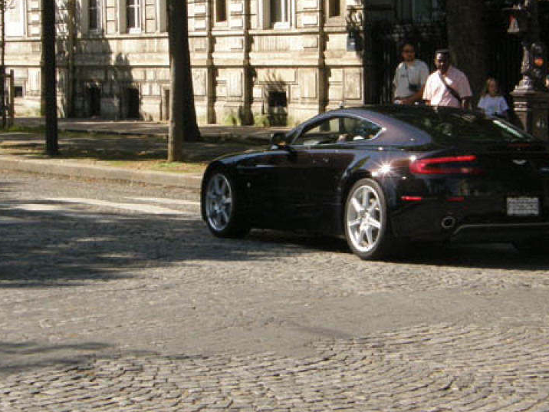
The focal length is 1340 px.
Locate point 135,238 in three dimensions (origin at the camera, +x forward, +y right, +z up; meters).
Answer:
(12.67, -1.32, -0.31)

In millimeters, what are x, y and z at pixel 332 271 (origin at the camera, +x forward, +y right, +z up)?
(10590, 457, -514)

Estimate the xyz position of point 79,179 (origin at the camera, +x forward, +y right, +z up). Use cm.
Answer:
(2115, -309, 42)

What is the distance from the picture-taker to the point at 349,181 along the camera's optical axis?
11430 millimetres

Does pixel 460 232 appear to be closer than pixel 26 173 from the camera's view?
Yes

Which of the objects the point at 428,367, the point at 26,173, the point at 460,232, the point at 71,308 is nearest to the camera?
the point at 428,367

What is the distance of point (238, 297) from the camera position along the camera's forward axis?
9281 millimetres

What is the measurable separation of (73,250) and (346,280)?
2.92 metres

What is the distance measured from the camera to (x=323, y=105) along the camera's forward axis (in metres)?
30.0

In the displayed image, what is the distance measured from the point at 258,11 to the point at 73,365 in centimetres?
2524

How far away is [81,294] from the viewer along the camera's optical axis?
9.45 m

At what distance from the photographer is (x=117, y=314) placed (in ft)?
28.3

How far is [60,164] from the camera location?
72.2 ft

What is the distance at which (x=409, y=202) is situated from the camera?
35.1 feet

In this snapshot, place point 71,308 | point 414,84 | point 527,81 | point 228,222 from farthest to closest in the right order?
point 414,84 → point 527,81 → point 228,222 → point 71,308

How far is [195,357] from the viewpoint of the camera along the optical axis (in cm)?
733

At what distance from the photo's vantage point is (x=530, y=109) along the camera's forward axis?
51.4ft

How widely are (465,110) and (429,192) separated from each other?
167 cm

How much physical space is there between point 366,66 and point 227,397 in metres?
22.8

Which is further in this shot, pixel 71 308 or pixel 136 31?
pixel 136 31

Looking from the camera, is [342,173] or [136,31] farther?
[136,31]

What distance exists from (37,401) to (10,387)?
344 millimetres

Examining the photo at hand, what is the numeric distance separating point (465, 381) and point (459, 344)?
0.91 metres
